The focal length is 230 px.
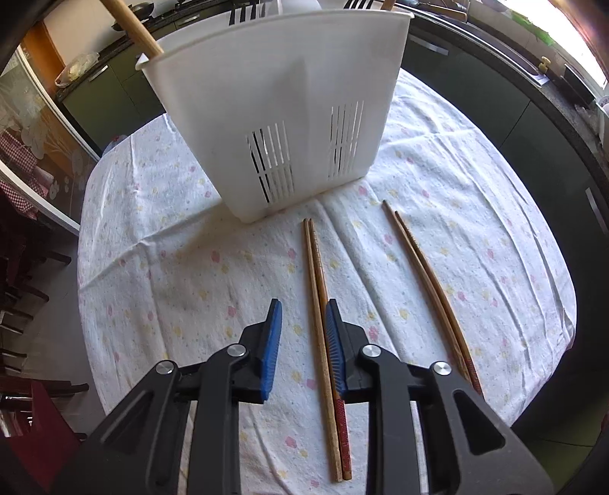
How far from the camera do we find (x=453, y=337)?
15.1 cm

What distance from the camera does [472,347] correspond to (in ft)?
0.491

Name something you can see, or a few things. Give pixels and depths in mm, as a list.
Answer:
- white slotted utensil caddy [278,114]: 110 mm

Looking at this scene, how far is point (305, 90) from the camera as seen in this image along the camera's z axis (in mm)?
101

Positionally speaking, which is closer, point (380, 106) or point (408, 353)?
point (380, 106)

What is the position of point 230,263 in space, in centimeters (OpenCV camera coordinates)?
(-6.0, 1.2, 19.1)

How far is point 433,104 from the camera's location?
25.9 centimetres

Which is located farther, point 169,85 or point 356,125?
point 356,125

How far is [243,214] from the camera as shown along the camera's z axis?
18.5cm

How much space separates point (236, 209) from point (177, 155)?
0.153m

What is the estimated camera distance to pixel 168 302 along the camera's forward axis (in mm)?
182

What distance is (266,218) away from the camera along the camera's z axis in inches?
8.01

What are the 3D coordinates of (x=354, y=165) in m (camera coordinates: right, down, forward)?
(0.044, -0.071, 0.186)

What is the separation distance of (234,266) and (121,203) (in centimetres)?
19.4

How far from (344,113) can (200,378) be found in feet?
0.511

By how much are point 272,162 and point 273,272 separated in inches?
3.37

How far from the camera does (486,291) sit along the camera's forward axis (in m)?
0.165

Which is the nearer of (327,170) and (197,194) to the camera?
(327,170)
